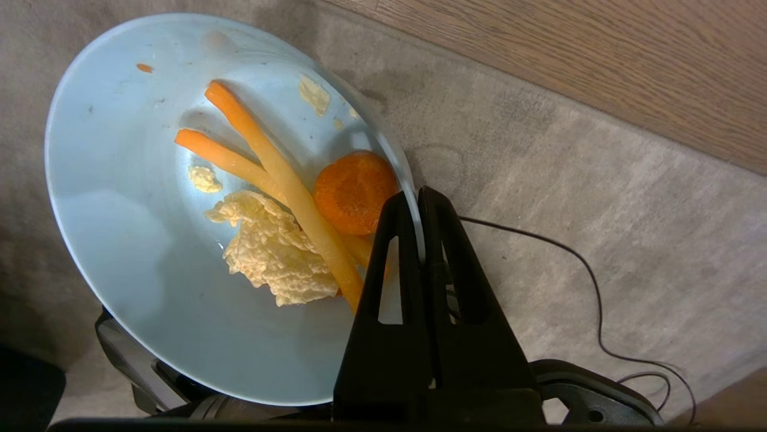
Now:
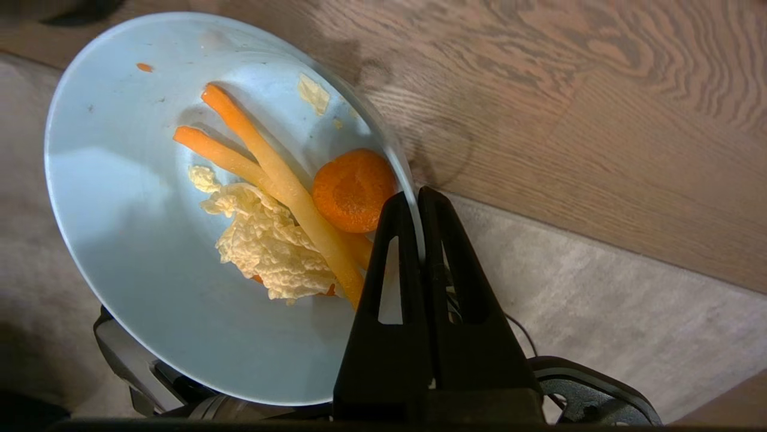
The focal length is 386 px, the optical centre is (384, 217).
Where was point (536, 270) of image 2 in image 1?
[601, 183]
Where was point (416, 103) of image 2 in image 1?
out of view
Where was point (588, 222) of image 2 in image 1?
[670, 116]
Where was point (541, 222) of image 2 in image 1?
[613, 116]
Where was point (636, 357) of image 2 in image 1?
[702, 302]
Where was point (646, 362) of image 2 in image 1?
[714, 308]
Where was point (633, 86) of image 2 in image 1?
out of view
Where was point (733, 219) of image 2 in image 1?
out of view
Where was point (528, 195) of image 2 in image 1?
[601, 77]
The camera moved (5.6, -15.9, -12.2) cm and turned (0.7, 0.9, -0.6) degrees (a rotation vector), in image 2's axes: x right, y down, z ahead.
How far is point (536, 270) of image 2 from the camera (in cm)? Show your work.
In image 1: (601, 183)
Lens distortion: small
Corrected for the turn = (601, 183) rotated by (-0.7, -0.9, 0.6) degrees = (593, 190)
Parallax in y = 190 - 270 = -80 px
Pixels from centre = 190 - 217 = -27 px
Depth = (focal length × move down - pixels from centre × move ahead) / parallax = (386 × (-15.9) - (-27) × (-12.2)) / (-80) = (-6137.4 - 329.4) / (-80) = -6466.8 / (-80) = 80.8 cm
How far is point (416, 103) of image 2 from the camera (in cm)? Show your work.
In image 1: out of view, so can't triangulate
Estimated depth ≈ 59.0 cm
